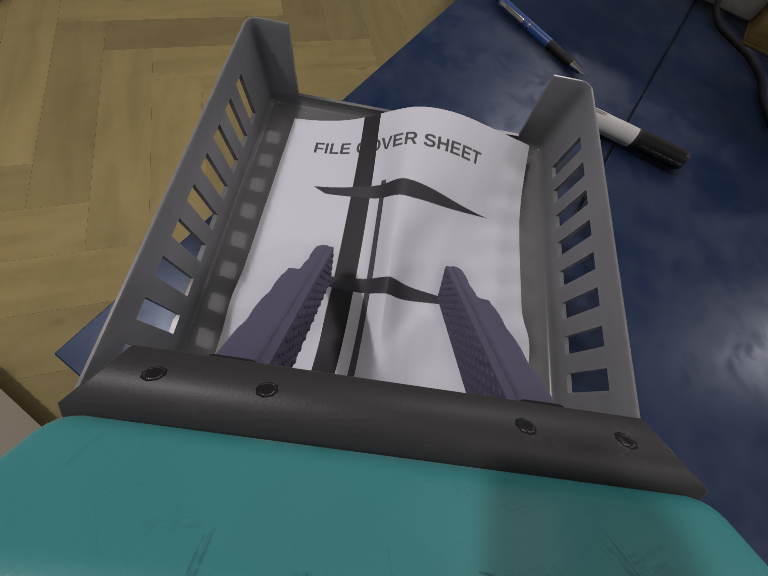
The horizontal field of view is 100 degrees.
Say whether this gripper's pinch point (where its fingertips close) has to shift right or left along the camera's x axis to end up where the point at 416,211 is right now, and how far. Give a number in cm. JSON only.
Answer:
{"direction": "right", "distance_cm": 2.1}

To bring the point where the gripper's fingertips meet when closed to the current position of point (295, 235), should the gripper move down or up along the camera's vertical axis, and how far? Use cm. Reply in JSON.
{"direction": "up", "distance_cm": 2.9}

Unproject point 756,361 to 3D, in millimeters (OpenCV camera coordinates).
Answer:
(282, 56, 242)

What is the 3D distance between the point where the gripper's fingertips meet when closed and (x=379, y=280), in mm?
12

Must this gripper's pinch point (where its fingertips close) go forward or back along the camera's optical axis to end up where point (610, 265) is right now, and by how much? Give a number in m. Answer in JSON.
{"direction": "back", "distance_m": 0.022}

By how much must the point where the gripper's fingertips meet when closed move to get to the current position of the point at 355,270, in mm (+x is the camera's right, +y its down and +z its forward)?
(-22, -3, 20)

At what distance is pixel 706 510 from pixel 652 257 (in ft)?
0.890

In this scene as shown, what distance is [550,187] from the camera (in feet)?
0.863

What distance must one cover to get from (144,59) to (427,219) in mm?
1675

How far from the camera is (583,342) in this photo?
0.768 feet

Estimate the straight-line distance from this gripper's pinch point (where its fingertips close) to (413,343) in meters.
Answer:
0.050

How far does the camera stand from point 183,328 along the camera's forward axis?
0.658 feet

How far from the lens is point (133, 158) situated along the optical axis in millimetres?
1115

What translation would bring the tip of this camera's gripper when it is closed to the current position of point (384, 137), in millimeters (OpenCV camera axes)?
(-2, -107, 41)

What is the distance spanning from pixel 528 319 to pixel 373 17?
5.978 ft

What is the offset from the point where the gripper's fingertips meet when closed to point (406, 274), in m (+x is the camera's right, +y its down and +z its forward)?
(0.014, 0.000, 0.019)

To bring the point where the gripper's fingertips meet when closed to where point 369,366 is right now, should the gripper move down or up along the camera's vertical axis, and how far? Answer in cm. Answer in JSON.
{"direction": "down", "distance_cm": 5.7}

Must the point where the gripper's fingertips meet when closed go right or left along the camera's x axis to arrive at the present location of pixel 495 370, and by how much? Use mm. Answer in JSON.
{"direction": "right", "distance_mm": 36}

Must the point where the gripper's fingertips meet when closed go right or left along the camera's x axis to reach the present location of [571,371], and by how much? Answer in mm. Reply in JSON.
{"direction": "right", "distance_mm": 116}

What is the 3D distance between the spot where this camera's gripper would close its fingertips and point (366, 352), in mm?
52
